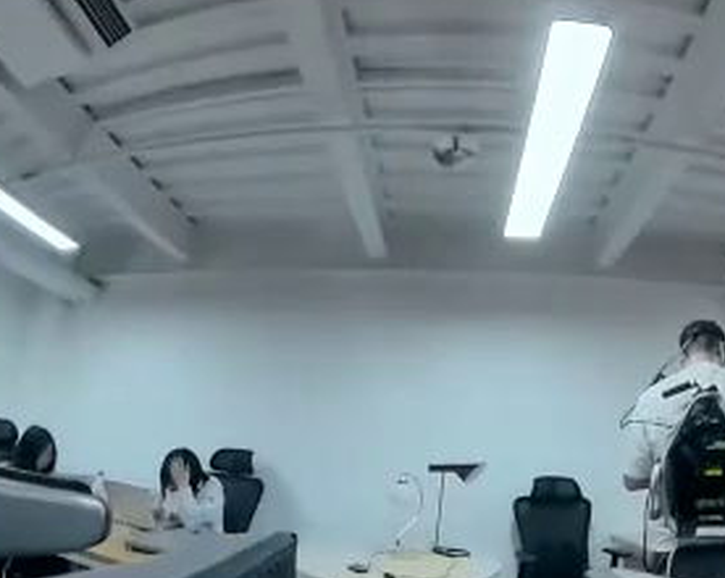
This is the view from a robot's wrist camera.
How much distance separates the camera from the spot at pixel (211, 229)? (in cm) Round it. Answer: 339
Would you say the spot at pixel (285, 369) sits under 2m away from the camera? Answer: no
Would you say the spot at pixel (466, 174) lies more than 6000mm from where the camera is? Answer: no
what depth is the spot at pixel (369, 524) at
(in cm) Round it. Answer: 226
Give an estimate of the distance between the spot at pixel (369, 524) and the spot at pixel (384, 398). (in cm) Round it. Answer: 84
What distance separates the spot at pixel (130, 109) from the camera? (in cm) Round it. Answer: 216
